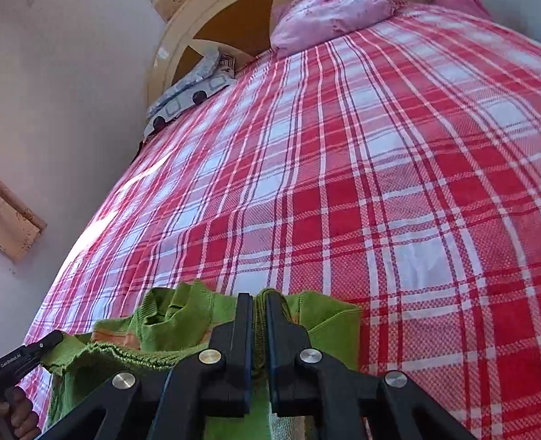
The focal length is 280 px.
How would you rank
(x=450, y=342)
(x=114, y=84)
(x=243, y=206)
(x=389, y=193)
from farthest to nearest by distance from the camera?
(x=114, y=84)
(x=243, y=206)
(x=389, y=193)
(x=450, y=342)

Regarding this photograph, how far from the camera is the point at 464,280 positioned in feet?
0.533

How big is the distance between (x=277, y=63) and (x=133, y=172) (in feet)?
2.344

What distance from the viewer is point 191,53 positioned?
4.516 feet

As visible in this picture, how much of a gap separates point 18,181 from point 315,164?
181.5 cm

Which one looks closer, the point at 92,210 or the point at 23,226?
the point at 23,226

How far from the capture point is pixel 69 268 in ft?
2.284

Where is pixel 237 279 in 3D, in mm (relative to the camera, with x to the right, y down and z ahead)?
(-35, 63, 290)

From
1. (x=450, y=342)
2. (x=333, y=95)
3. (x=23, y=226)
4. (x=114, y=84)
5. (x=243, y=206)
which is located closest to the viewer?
(x=450, y=342)

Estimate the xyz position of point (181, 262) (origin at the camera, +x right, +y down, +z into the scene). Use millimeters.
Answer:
(-122, 58, 370)

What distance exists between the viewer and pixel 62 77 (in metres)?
1.496

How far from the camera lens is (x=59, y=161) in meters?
1.480

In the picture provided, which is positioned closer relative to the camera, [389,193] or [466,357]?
[466,357]

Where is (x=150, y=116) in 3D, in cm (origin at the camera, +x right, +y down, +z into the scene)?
(-65.9, -58.2, 137.5)

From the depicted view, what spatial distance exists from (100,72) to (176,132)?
3.826 ft

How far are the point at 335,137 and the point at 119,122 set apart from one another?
1.956 m

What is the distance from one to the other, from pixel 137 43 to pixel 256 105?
52.63 inches

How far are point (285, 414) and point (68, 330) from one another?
589 millimetres

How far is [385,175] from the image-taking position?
0.272 meters

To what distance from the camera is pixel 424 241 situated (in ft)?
0.664

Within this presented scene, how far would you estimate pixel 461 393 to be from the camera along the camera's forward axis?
0.114 metres

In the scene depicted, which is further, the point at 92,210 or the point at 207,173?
the point at 92,210

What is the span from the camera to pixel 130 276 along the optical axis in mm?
427
